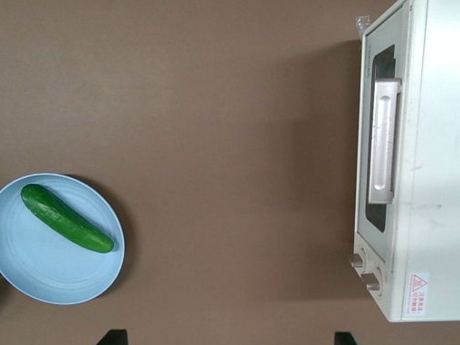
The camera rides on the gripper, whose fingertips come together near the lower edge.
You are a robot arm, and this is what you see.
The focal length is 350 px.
| the silver bar handle at (387, 89) approach depth from the fingertips | 0.230 metres |
| sideways and up-down end effector shift to the silver bar handle at (387, 89) | 0.142 metres right, 0.154 metres up |
